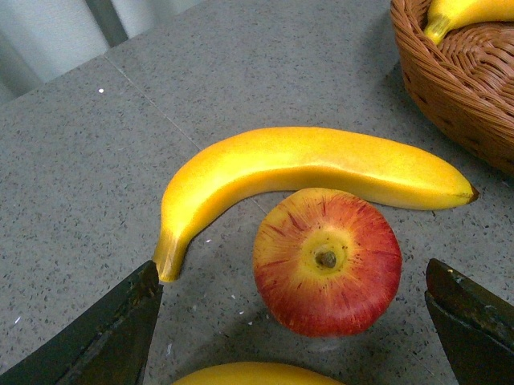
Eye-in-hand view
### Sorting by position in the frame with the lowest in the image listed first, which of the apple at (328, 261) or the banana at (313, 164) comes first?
the apple

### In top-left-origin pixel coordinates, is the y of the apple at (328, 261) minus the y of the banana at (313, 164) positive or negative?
positive

